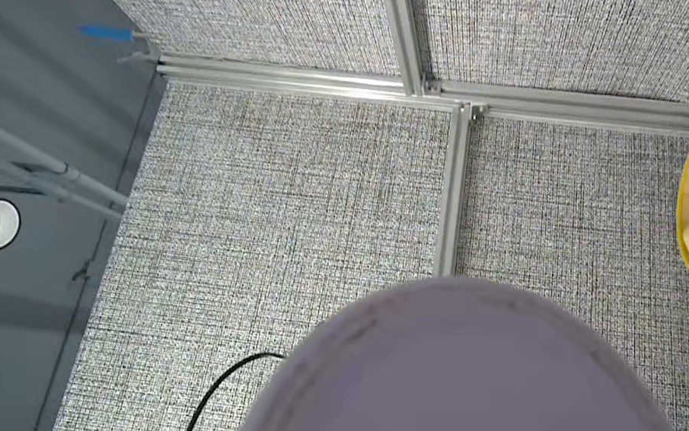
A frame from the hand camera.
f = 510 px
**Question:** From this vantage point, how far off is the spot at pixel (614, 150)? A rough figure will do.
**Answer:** About 80 centimetres

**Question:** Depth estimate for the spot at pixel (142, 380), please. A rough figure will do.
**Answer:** About 88 centimetres

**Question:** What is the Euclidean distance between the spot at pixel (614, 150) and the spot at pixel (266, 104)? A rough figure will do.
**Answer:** About 63 centimetres

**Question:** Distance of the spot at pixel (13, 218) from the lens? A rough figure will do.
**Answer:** About 213 centimetres

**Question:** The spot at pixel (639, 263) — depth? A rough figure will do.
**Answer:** About 73 centimetres

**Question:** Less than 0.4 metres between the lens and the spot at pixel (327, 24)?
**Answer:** Nope

